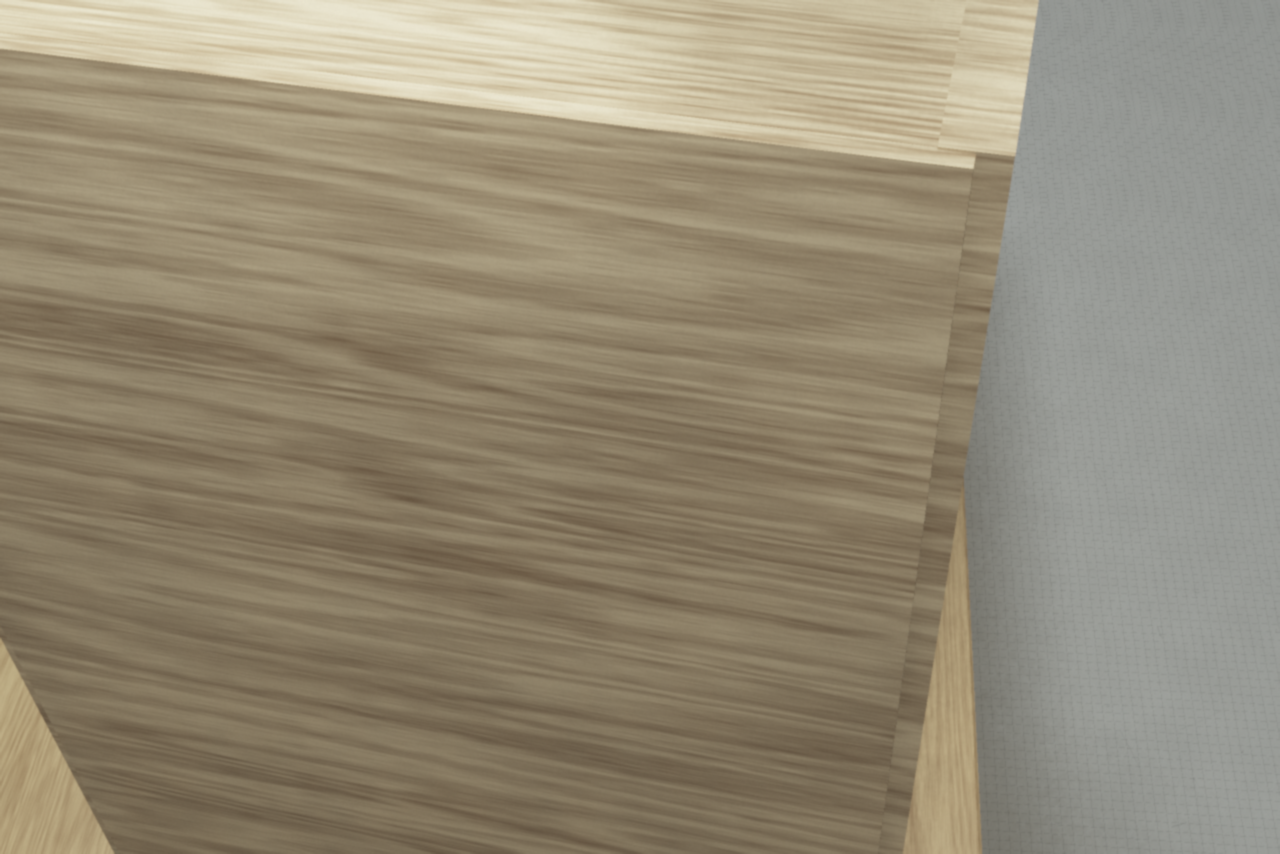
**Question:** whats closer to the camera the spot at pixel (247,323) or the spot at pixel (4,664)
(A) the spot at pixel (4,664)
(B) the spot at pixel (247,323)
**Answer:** B

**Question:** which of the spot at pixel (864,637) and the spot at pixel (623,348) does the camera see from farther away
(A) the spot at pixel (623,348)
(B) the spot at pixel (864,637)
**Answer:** B

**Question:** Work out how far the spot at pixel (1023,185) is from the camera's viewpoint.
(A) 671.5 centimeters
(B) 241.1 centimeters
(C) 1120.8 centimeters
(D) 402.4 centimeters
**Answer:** B

